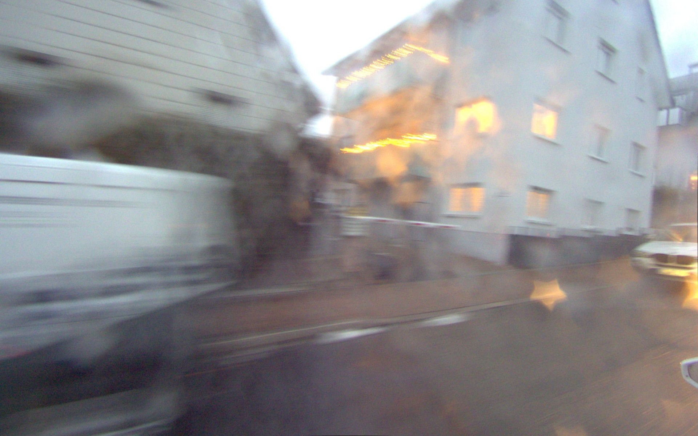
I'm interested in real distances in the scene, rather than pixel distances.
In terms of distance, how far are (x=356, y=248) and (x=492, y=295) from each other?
9.60 feet

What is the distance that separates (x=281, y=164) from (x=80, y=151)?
2775 mm

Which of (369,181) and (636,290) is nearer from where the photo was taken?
(636,290)

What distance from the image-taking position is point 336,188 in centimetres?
667

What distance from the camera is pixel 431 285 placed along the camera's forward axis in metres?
7.49

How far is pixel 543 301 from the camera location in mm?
7159

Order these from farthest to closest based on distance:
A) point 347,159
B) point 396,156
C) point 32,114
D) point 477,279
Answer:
point 396,156, point 477,279, point 347,159, point 32,114

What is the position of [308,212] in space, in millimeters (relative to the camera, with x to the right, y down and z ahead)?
(-817, -153, 6691)

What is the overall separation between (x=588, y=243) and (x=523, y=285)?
6.01 meters

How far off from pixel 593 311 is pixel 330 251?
11.5 m

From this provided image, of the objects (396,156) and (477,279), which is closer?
(477,279)

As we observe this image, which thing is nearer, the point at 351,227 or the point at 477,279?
the point at 351,227

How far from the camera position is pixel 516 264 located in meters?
10.5

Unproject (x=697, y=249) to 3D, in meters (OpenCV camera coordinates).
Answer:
(7.79, 0.62, 8.06)

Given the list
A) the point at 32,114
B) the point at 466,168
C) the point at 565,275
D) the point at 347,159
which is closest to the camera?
the point at 32,114

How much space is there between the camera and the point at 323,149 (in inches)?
258

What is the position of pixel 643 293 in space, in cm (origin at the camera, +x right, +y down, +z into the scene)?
(648, 156, 794)

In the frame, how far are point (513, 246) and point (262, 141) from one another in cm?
754

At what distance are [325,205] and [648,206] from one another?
56.2 ft

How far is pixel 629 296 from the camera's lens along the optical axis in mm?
7587

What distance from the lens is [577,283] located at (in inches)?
341

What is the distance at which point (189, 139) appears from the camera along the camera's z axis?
5.19 meters

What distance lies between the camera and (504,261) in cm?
1036
